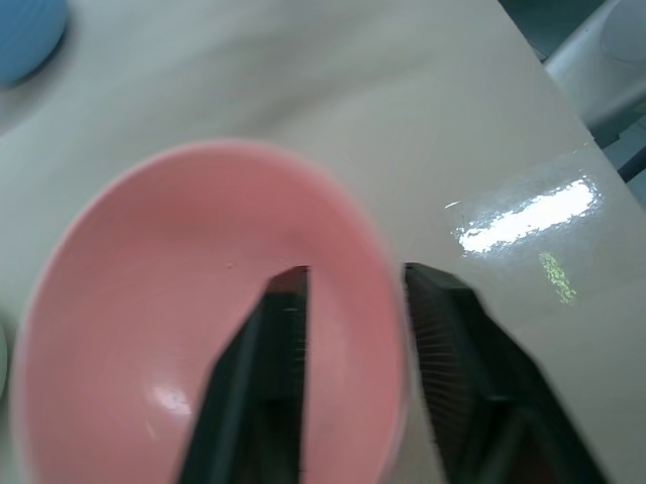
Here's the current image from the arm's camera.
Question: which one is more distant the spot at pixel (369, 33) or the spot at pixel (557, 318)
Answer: spot at pixel (369, 33)

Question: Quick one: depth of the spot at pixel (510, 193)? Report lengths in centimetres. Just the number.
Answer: 16.3

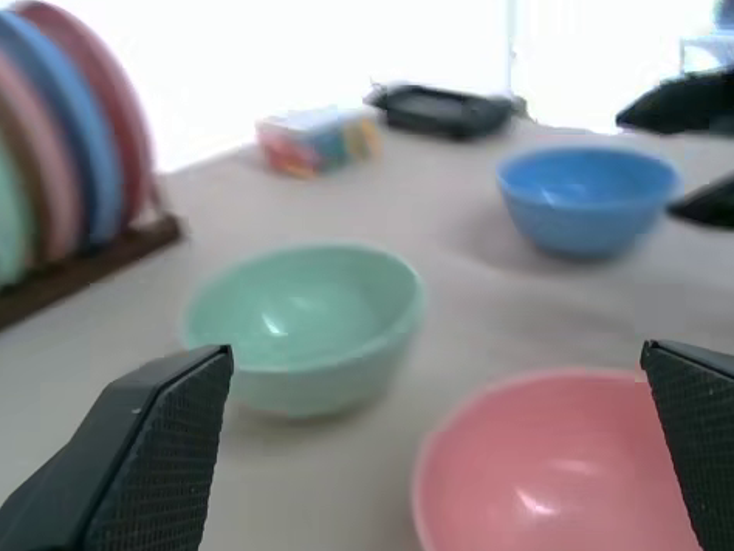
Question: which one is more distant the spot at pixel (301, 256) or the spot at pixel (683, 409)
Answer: spot at pixel (301, 256)

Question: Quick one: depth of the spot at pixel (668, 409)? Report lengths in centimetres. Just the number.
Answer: 9.4

